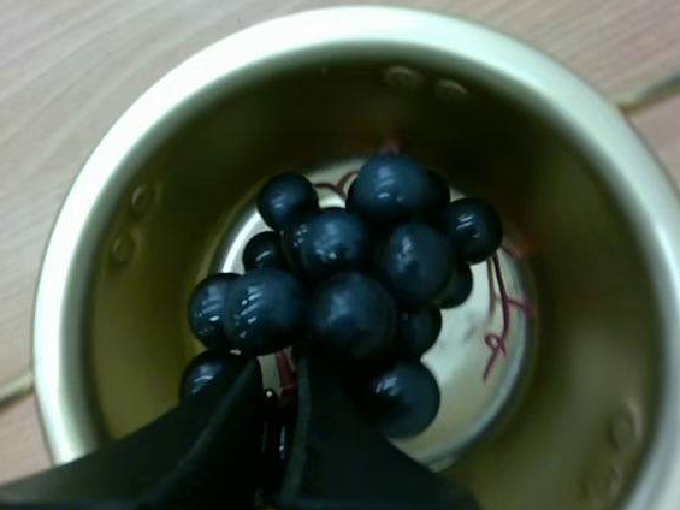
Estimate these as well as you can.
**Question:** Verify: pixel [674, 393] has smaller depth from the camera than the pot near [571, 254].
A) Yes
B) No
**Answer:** A

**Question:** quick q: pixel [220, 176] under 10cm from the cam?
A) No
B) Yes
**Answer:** A

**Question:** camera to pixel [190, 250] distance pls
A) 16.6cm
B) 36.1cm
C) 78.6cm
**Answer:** A

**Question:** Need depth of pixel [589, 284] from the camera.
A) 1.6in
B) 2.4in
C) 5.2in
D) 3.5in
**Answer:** C

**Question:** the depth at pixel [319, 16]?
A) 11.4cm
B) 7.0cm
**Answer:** A

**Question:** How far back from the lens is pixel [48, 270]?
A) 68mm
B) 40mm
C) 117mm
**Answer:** C

